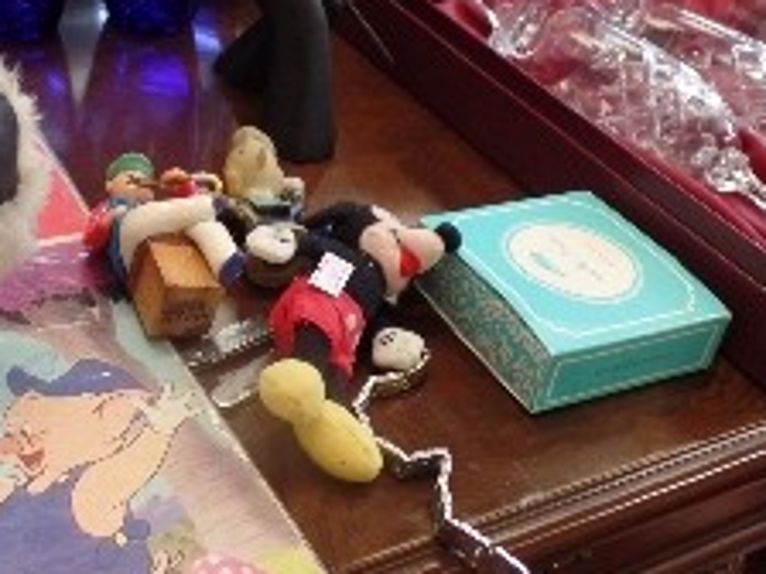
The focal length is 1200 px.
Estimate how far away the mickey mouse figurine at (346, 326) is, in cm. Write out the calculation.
Endpoints: (392, 213), (313, 463)
True span ≈ 12.6 cm
Span in the image = sqrt((392 - 313)^2 + (463 - 213)^2) = 262 px
Distance = focal length * true span / span in the image = 1200 * 12.6 / 262 = 57.7 cm
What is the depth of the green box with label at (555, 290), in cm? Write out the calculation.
Endpoints: (424, 297), (720, 299)
True span ≈ 15.0 cm
Span in the image = sqrt((720 - 424)^2 + (299 - 297)^2) = 296 px
Distance = focal length * true span / span in the image = 1200 * 15.0 / 296 = 60.8 cm
